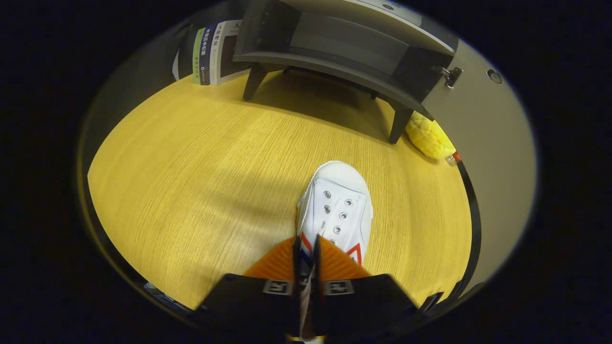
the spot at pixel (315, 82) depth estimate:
371 millimetres
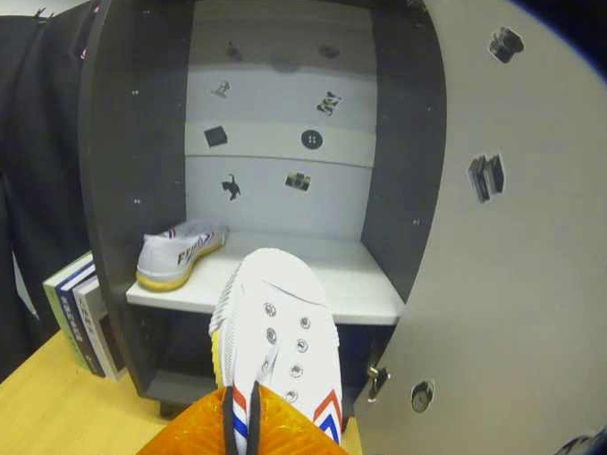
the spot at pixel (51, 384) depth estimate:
338 millimetres
